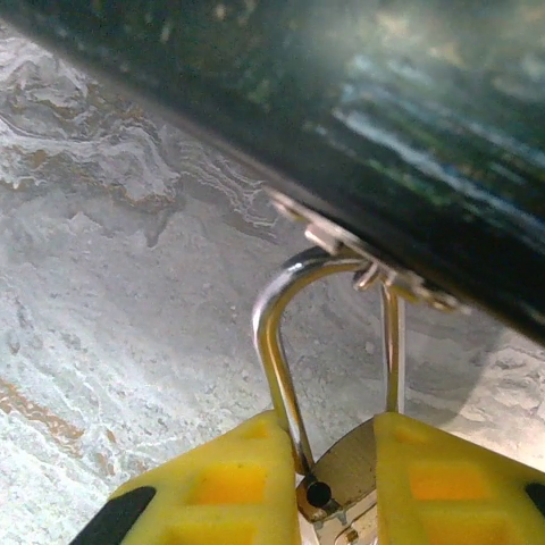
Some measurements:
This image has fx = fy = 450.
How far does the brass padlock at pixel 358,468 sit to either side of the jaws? right: 0.4 cm
